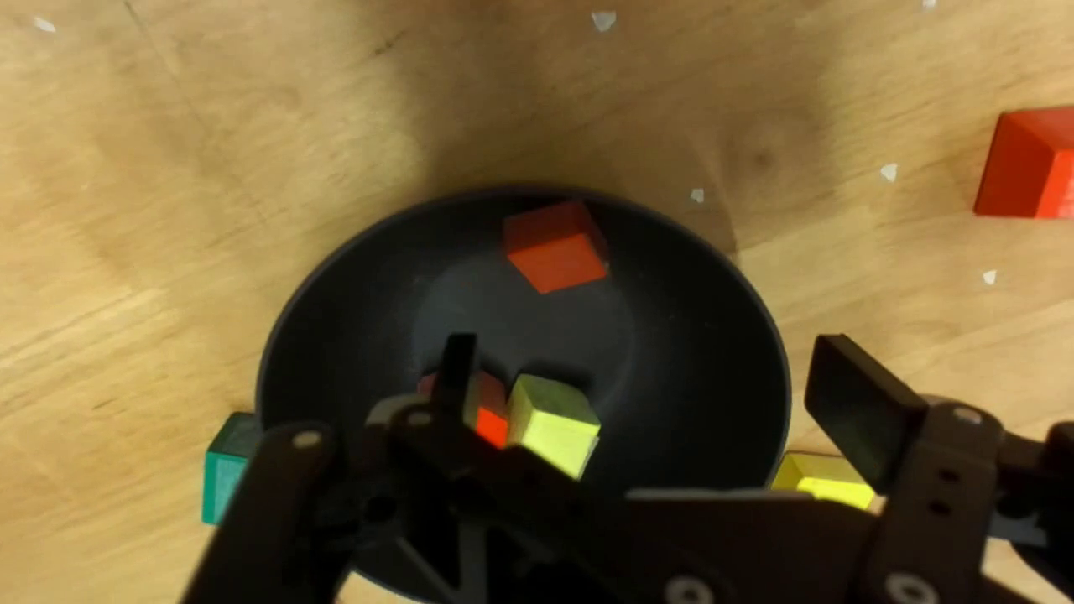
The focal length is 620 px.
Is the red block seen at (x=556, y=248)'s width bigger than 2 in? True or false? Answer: false
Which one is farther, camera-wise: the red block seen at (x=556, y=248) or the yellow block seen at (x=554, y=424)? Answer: yellow block
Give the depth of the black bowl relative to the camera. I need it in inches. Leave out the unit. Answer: 9.9
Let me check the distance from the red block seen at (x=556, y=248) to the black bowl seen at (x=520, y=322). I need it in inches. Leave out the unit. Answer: 2.3
